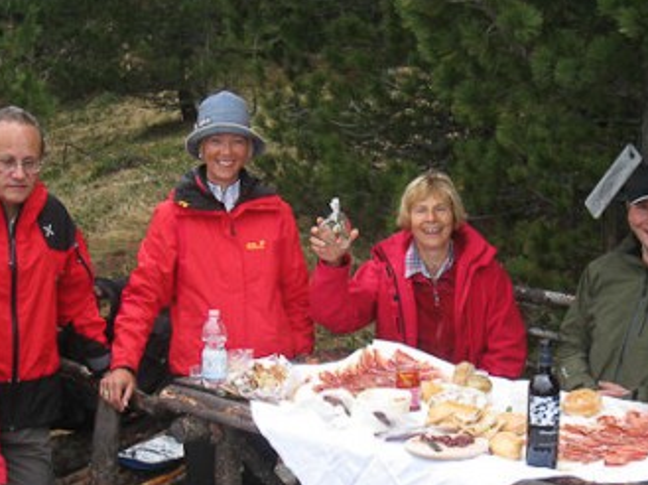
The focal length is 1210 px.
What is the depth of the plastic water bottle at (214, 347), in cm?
437.9
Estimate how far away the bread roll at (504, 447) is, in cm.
367.6
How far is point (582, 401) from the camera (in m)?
4.023
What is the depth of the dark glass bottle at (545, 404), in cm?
352.5
